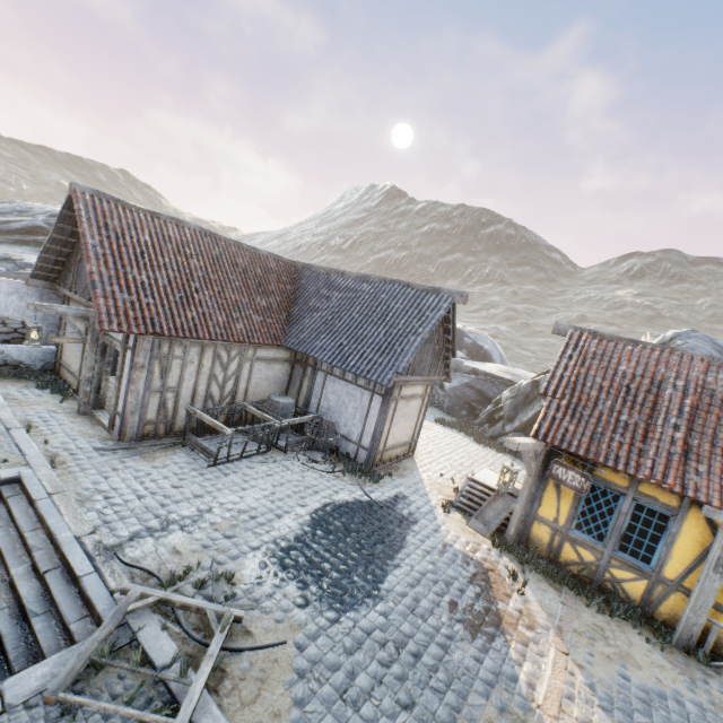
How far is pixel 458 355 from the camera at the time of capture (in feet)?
101

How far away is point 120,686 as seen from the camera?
416cm

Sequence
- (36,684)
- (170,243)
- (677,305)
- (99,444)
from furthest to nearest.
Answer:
(677,305)
(170,243)
(99,444)
(36,684)

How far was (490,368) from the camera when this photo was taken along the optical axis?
28.3 m

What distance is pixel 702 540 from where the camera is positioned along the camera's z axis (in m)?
7.16

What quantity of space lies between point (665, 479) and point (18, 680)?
10385mm

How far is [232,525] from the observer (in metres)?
7.26

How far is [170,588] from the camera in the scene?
5469 millimetres

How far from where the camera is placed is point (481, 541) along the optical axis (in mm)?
9047

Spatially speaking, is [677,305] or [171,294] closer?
[171,294]

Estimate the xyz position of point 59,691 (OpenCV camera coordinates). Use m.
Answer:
(-3.17, 3.46, 3.79)

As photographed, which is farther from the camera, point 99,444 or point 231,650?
point 99,444

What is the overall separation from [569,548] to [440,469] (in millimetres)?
5032

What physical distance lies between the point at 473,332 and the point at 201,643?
32258 mm

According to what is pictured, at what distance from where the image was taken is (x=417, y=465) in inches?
503

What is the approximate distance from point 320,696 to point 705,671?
289 inches

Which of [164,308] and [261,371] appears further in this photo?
[261,371]

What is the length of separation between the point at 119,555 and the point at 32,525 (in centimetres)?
183

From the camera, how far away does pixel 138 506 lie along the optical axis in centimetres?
711

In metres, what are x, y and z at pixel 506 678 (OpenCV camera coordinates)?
(2.21, 4.82, 5.50)

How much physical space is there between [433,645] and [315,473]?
17.5ft

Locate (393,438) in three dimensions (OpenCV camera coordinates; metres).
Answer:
(1.06, 2.56, 11.94)

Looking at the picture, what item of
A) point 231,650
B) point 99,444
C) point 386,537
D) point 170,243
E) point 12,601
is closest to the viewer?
point 231,650
